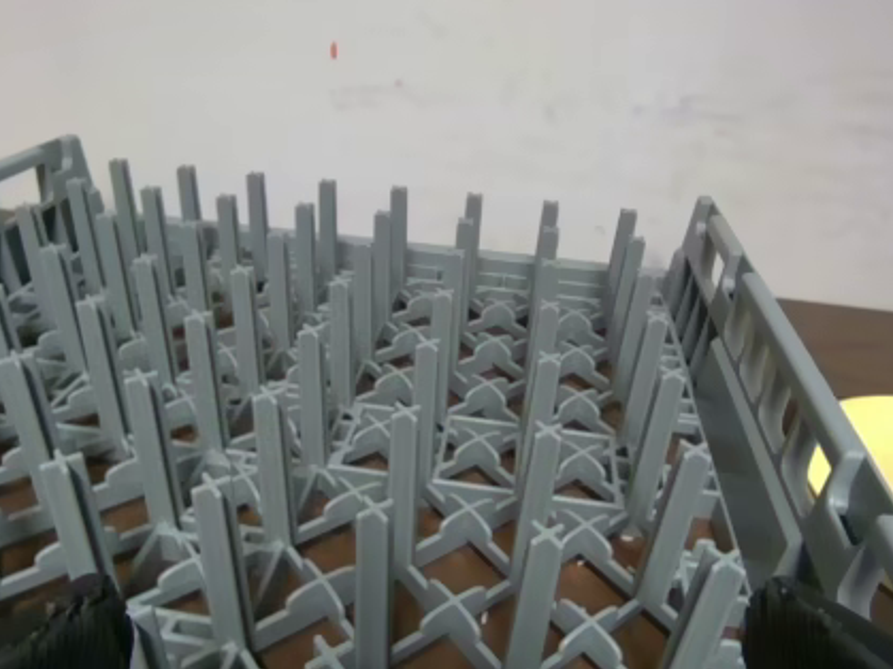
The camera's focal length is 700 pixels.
From where the picture was taken, the dish rack located at (1, 371) is about 27.8 cm away.
The arm's lateral step to align the jaws with the dish rack located at (1, 371) is 17.3 cm to the left.
